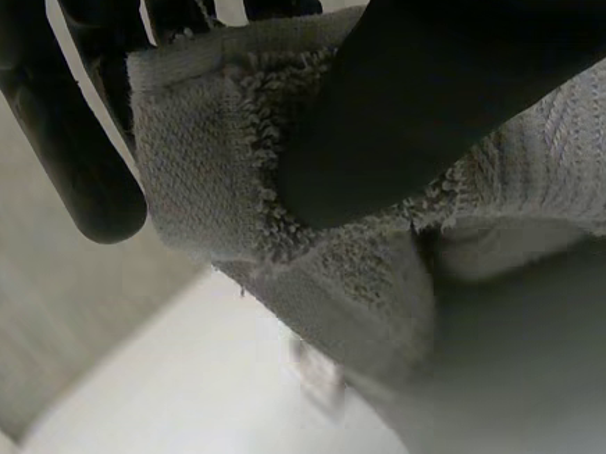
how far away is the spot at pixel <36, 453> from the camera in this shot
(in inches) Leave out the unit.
23.5
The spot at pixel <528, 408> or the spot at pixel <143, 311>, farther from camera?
spot at pixel <143, 311>
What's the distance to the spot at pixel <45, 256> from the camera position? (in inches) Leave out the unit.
25.7
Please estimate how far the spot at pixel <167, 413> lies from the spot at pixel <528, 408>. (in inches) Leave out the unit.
12.5
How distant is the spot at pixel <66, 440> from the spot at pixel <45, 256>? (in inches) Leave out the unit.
8.8
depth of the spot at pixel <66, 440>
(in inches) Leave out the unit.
22.4
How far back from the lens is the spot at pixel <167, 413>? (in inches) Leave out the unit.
18.6
